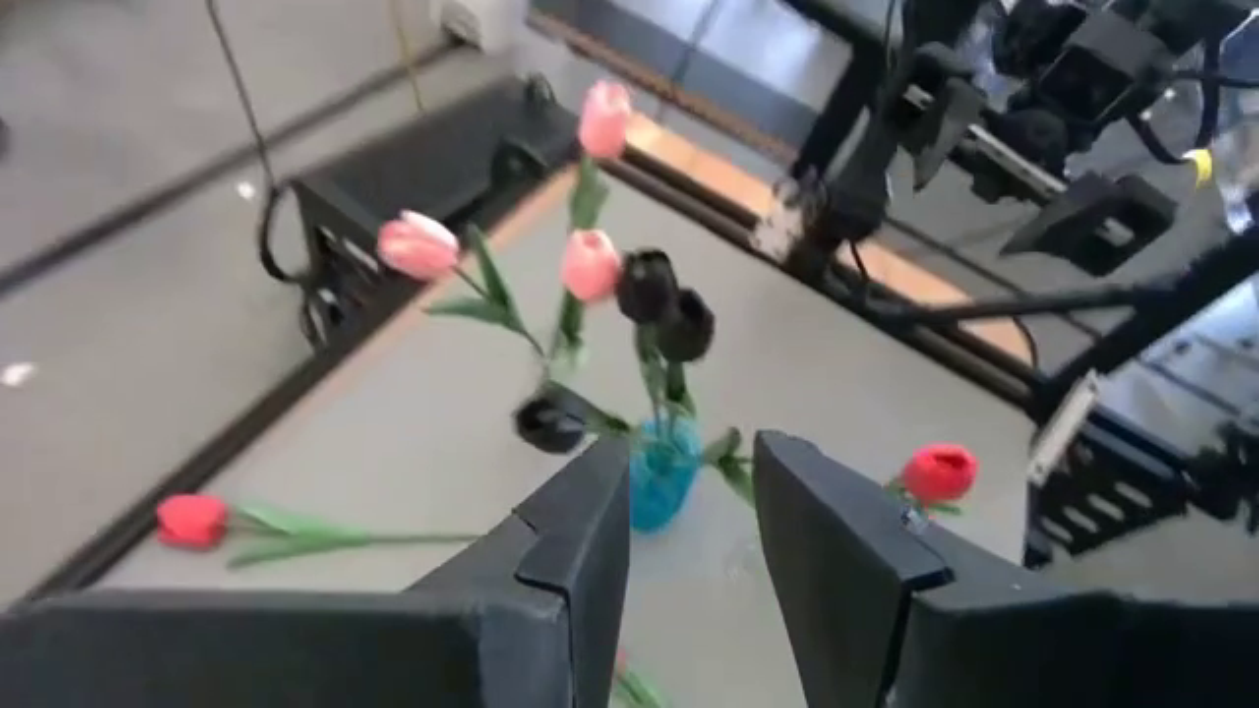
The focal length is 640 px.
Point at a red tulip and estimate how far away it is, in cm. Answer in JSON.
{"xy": [193, 514], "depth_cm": 49.2}
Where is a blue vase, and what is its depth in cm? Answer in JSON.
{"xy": [661, 461], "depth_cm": 52.4}
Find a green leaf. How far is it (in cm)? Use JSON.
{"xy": [475, 307], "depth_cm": 42.6}
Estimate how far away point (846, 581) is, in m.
0.072
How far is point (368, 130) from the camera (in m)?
2.065
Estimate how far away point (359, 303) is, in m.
1.269
